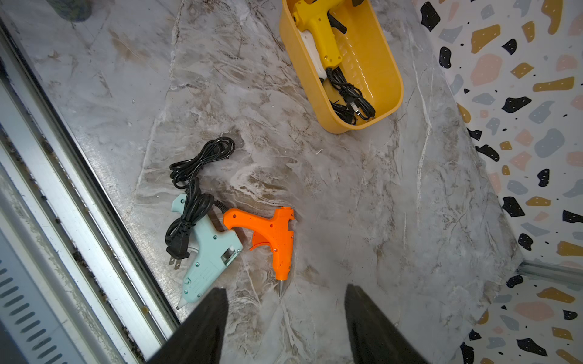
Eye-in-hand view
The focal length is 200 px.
### distance camera the point at (60, 25)
The depth is 10.5 inches.

### Tell which is farther away: the point at (186, 333) or the point at (361, 45).
The point at (361, 45), I'd say.

### Tell me the distance from the viewpoint to the point at (295, 60).
About 13.3 inches.

### What depth does the camera see the point at (453, 160) at?
18.8 inches, roughly.

